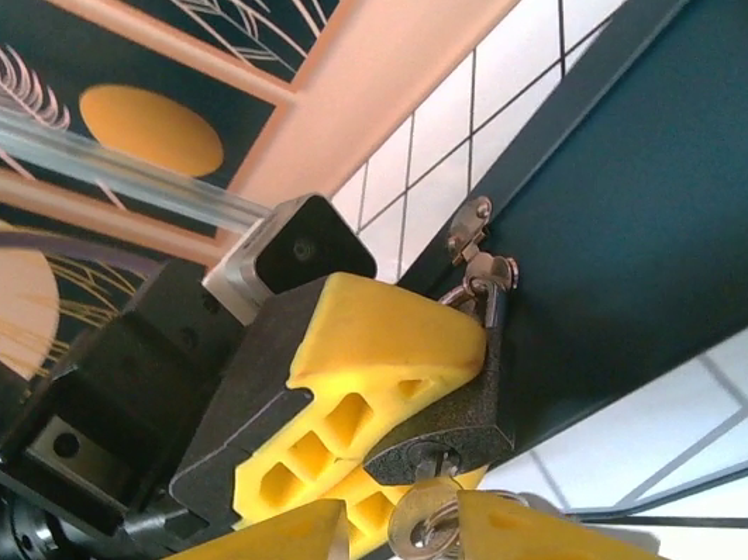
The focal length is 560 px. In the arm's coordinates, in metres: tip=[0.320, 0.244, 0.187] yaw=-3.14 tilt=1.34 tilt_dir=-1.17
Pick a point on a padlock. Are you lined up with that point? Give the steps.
Padlock: at (459, 400)
Spot straight below the gripper: right of the image
Offset right in the image ≈ 0.006 m (measured in the arm's xy plane; from this camera angle, the point appears left of the landing spot)
Offset up in the image ≈ 0.025 m
Image right, in the arm's axes = (cos(yaw), sin(yaw)) = (cos(-3.14), sin(-3.14)) = (-1.000, -0.002)
Image up, in the arm's axes = (-sin(yaw), cos(yaw)) = (0.002, -1.000)
Move = offset right × image right + offset up × image up = 0.006 × (-1.000, -0.002) + 0.025 × (0.002, -1.000) = (-0.006, -0.025) m
Target = tip + move = (0.320, 0.244) + (-0.006, -0.025) = (0.314, 0.219) m
Distance to move = √((-0.006)² + (-0.025)²) = 0.026 m
Lined up (within 0.02 m)? 0.026 ≥ 0.02, so no
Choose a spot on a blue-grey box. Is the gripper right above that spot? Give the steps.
Blue-grey box: at (667, 175)
Spot straight below the gripper: right of the image
Offset right in the image ≈ 0.050 m (measured in the arm's xy plane; from this camera angle, the point appears left of the landing spot)
Offset up in the image ≈ 0.057 m
Image right, in the arm's axes = (cos(yaw), sin(yaw)) = (cos(-3.14), sin(-3.14)) = (-1.000, -0.002)
Image up, in the arm's axes = (-sin(yaw), cos(yaw)) = (0.002, -1.000)
Move = offset right × image right + offset up × image up = 0.050 × (-1.000, -0.002) + 0.057 × (0.002, -1.000) = (-0.050, -0.057) m
Target = tip + move = (0.320, 0.244) + (-0.050, -0.057) = (0.270, 0.187) m
Distance to move = √((-0.050)² + (-0.057)²) = 0.076 m
Lined up (within 0.02 m)? 0.076 ≥ 0.02, so no
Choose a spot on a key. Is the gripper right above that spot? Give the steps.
Key: at (427, 521)
Spot straight below the gripper: right of the image
Offset right in the image ≈ -0.002 m
Offset up in the image ≈ 0.003 m
Image right, in the arm's axes = (cos(yaw), sin(yaw)) = (cos(-3.14), sin(-3.14)) = (-1.000, -0.002)
Image up, in the arm's axes = (-sin(yaw), cos(yaw)) = (0.002, -1.000)
Move = offset right × image right + offset up × image up = -0.002 × (-1.000, -0.002) + 0.003 × (0.002, -1.000) = (0.002, -0.003) m
Target = tip + move = (0.320, 0.244) + (0.002, -0.003) = (0.322, 0.241) m
Distance to move = √(0.002² + (-0.003)²) = 0.004 m
Lined up (within 0.02 m)? 0.004 < 0.02, so yes
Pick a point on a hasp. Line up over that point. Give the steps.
Hasp: at (474, 238)
Spot straight below the gripper: right of the image
Offset right in the image ≈ 0.002 m
Offset up in the image ≈ 0.080 m
Image right, in the arm's axes = (cos(yaw), sin(yaw)) = (cos(-3.14), sin(-3.14)) = (-1.000, -0.002)
Image up, in the arm's axes = (-sin(yaw), cos(yaw)) = (0.002, -1.000)
Move = offset right × image right + offset up × image up = 0.002 × (-1.000, -0.002) + 0.080 × (0.002, -1.000) = (-0.002, -0.080) m
Target = tip + move = (0.320, 0.244) + (-0.002, -0.080) = (0.318, 0.164) m
Distance to move = √((-0.002)² + (-0.080)²) = 0.080 m
Already lined up (within 0.02 m)? 0.080 ≥ 0.02, so no
